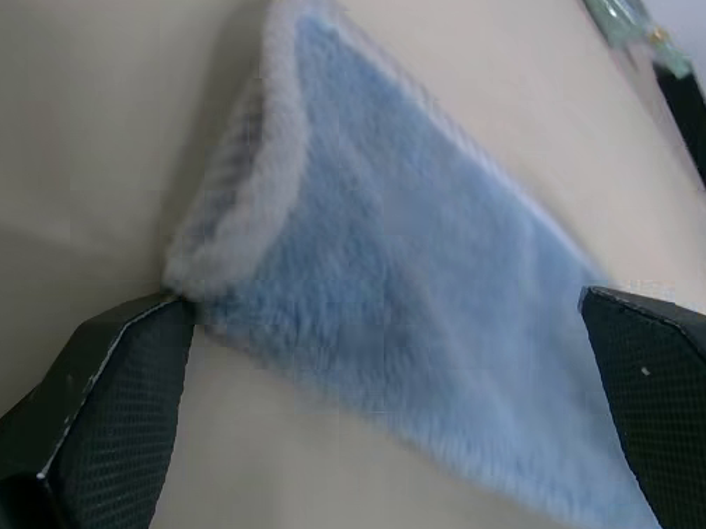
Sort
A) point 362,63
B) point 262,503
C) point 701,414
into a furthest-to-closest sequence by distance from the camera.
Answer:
1. point 362,63
2. point 262,503
3. point 701,414

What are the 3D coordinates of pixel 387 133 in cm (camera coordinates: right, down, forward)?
(0.9, -3.4, 14.4)

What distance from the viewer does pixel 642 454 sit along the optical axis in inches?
3.24

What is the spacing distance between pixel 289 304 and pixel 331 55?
0.07m

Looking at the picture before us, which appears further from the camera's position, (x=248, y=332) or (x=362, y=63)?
(x=362, y=63)

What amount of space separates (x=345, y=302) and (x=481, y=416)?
55mm

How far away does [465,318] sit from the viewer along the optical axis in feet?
0.48

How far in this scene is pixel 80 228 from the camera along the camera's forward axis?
0.08 meters

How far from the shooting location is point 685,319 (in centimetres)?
7.6

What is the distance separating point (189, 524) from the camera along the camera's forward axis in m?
0.08

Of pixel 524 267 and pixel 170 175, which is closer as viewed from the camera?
pixel 170 175

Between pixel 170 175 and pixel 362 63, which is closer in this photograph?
pixel 170 175

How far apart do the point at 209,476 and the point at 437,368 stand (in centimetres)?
5.8

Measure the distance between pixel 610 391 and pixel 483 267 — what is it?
78 mm

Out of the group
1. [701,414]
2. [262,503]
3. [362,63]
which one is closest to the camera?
[701,414]

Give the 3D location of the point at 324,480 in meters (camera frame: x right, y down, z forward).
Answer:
(-0.005, 0.041, 0.104)

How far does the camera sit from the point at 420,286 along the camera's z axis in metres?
0.13

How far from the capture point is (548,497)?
0.16 meters

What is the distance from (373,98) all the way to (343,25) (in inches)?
0.81

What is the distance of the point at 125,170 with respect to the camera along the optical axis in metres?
0.09

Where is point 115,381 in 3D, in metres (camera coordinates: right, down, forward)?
(-0.028, 0.014, 0.065)

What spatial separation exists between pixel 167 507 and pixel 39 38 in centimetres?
7.6

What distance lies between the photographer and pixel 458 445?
0.13 meters
